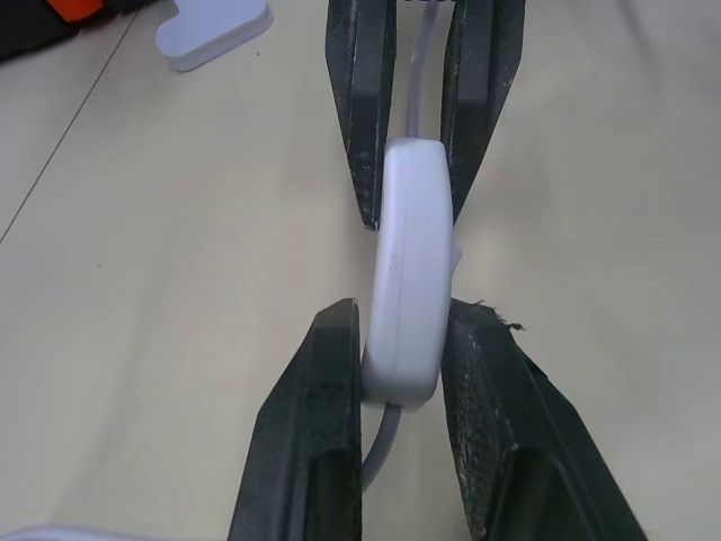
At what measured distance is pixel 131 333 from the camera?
0.188 meters

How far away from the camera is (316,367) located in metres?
0.069

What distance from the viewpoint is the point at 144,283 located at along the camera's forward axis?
0.658ft

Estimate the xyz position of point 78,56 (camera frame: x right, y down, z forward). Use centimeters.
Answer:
(-20.5, -15.7, 31.9)

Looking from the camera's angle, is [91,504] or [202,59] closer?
[91,504]

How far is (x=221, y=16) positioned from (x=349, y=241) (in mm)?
193

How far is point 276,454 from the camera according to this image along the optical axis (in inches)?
2.38

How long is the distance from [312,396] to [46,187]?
27.0 cm

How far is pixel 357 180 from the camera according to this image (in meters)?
0.101

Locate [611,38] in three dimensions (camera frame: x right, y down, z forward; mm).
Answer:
(115, -108, 202)

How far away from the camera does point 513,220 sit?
0.554 ft

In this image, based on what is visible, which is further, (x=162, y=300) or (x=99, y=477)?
(x=162, y=300)

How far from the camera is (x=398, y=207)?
0.270ft

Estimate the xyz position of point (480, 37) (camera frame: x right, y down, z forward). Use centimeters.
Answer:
(2.7, -5.2, 9.8)

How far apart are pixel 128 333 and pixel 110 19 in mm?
276

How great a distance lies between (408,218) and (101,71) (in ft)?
1.043

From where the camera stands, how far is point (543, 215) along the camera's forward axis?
167mm

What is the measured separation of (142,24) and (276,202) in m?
0.222

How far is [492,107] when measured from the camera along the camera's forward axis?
0.321 ft

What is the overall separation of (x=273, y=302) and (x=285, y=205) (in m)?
0.048

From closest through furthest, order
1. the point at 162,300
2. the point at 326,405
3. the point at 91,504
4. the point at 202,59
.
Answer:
the point at 326,405, the point at 91,504, the point at 162,300, the point at 202,59

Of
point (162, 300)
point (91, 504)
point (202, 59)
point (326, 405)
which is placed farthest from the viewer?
point (202, 59)

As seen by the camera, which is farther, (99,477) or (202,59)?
(202,59)
